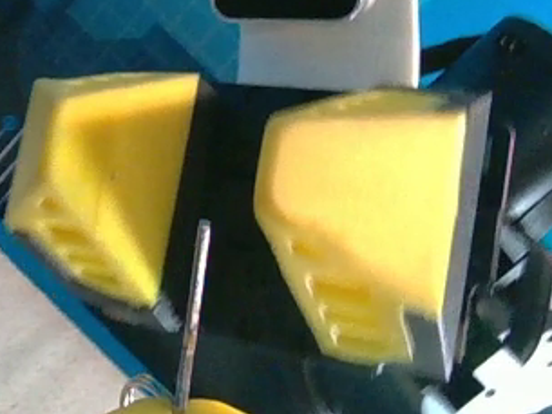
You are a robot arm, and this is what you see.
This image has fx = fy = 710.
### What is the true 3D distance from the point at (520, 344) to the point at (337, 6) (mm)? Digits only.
173

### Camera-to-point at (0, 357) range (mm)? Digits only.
610

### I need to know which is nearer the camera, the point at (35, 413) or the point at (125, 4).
point at (35, 413)

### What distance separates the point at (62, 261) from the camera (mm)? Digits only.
151

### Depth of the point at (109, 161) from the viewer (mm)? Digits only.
137

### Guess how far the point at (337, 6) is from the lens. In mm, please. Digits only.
185

